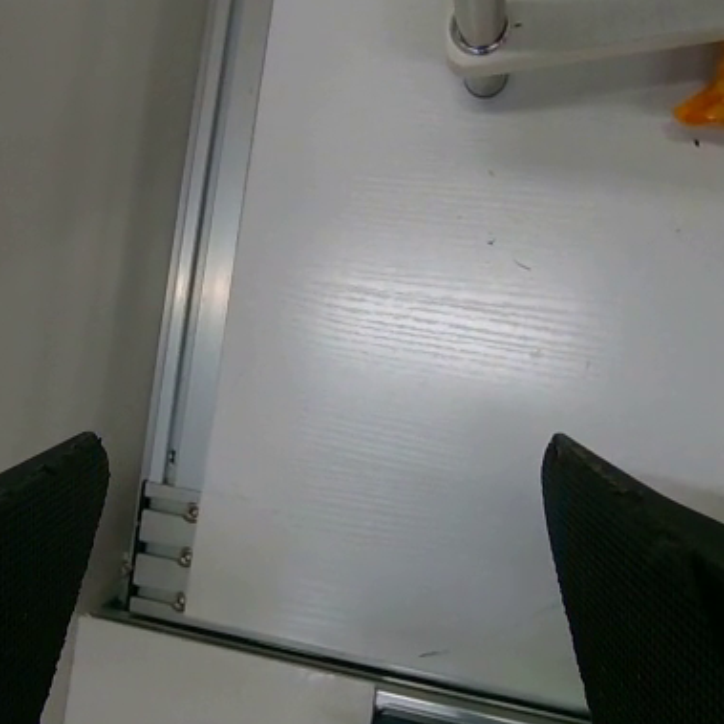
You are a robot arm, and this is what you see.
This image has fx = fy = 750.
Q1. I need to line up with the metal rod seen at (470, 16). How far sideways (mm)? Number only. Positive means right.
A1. 60

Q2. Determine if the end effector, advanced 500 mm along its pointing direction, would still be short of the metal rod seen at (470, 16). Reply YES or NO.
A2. NO

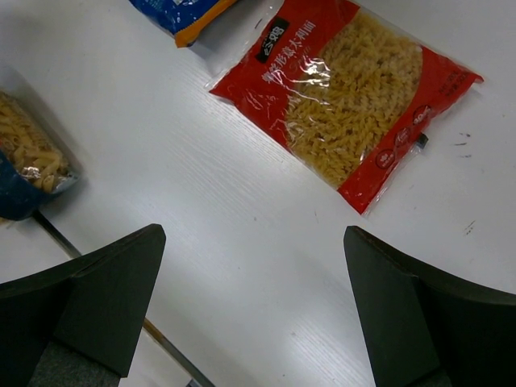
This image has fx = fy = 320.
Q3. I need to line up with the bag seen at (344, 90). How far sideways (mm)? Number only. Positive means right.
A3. 85

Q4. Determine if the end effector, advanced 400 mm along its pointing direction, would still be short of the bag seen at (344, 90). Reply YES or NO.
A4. NO

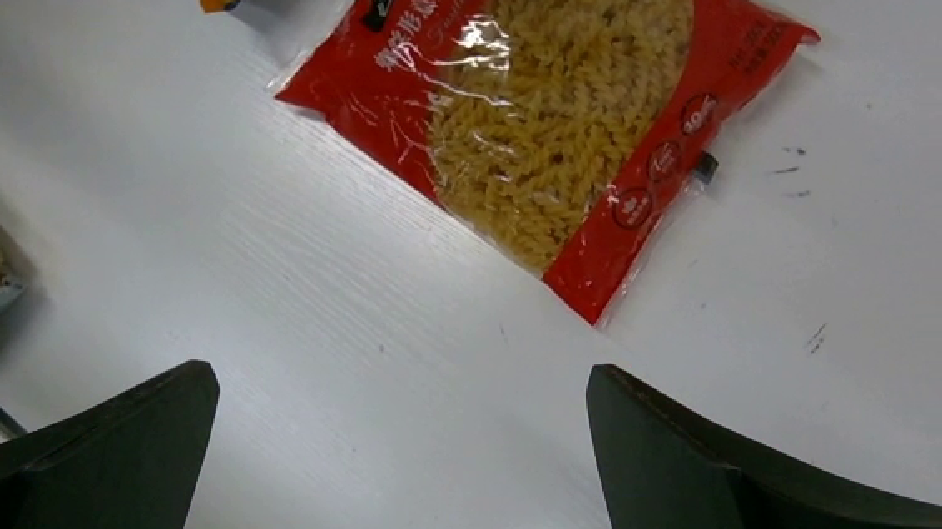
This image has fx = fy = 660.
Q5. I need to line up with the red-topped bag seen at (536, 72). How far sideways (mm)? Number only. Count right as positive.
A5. 61

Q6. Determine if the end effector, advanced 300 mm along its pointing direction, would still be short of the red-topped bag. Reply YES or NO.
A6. NO

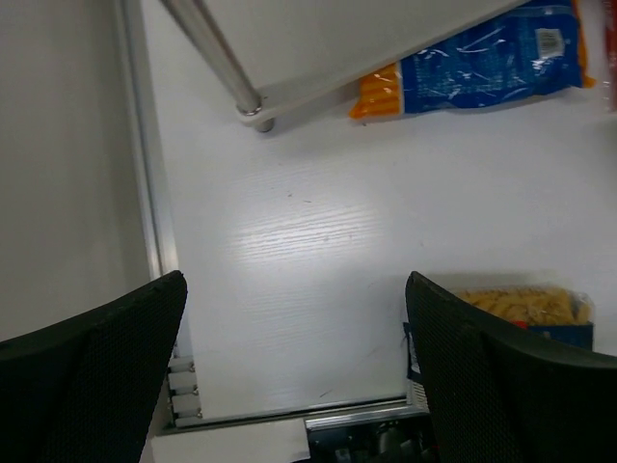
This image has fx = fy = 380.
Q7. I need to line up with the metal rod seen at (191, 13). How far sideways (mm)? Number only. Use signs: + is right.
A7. -71

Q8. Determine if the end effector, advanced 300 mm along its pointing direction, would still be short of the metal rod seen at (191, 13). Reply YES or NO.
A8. NO

